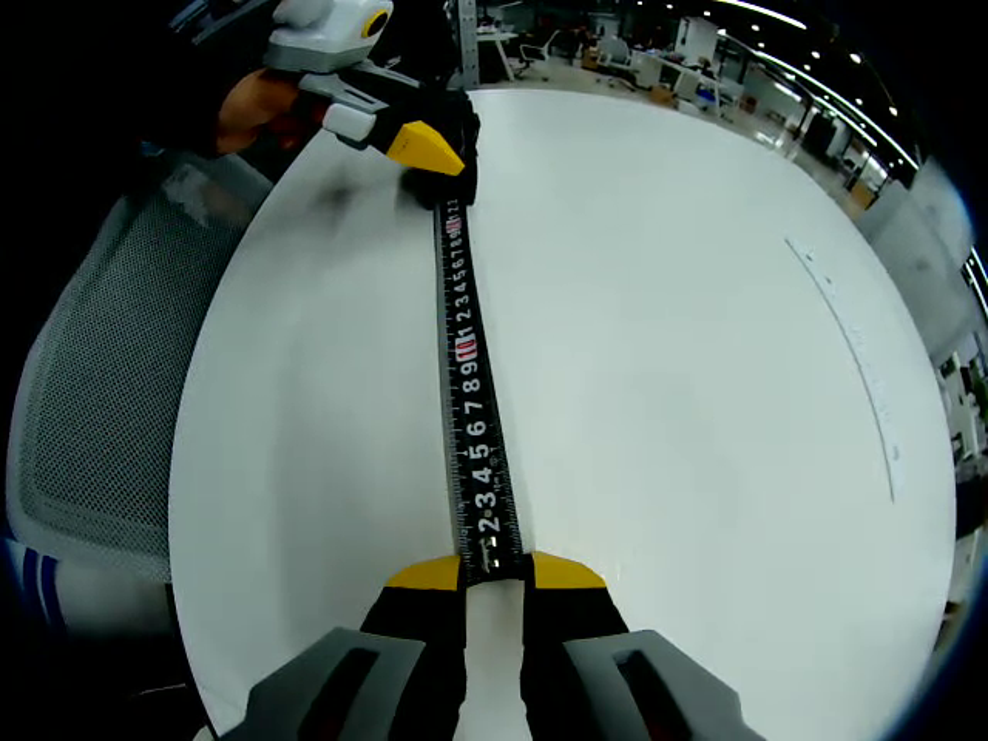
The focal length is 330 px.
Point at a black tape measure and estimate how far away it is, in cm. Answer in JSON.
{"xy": [488, 539], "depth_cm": 10.9}
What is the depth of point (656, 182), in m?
0.220
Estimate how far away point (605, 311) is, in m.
0.168
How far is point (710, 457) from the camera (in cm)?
13.7
